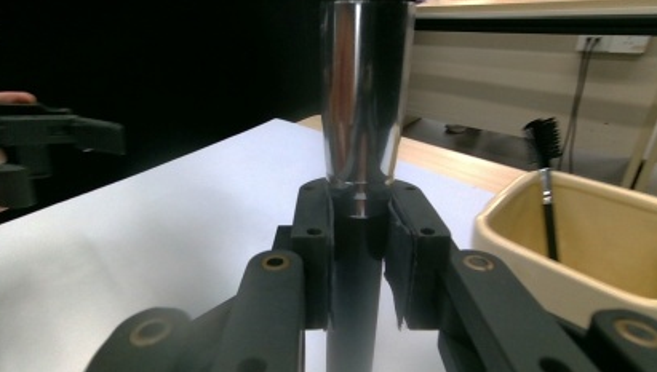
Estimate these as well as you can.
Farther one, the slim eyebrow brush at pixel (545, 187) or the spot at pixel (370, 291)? The slim eyebrow brush at pixel (545, 187).
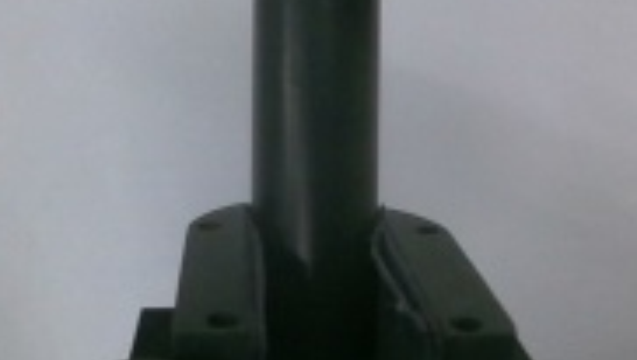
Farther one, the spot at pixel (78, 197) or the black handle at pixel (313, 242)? The spot at pixel (78, 197).
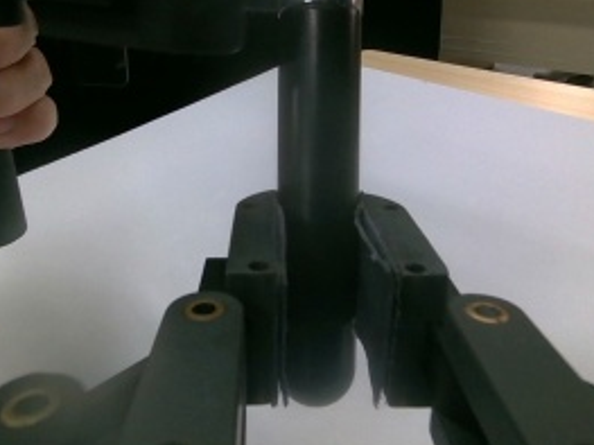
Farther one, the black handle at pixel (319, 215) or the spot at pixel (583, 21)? The spot at pixel (583, 21).
